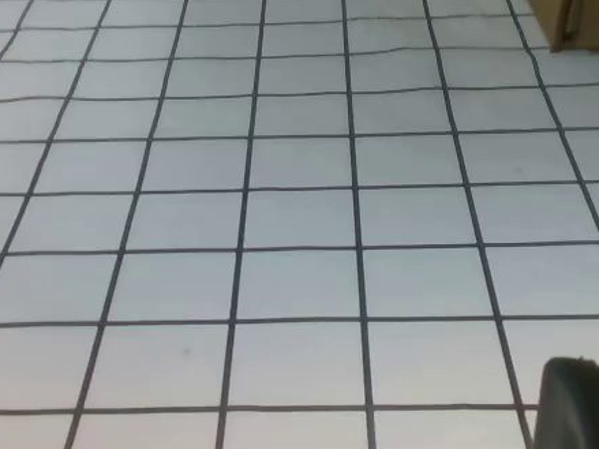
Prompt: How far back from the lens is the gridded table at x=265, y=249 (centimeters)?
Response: Somewhere near 33.2 centimeters.

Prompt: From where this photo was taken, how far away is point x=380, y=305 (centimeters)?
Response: Estimated at 30.3 centimeters.

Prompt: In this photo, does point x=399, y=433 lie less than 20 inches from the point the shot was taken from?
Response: Yes.

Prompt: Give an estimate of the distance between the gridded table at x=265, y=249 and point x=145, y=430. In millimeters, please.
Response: Around 93 millimeters.

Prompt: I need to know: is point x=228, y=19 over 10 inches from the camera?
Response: Yes.

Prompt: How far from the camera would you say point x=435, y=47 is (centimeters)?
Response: I'd say 44.5 centimeters.

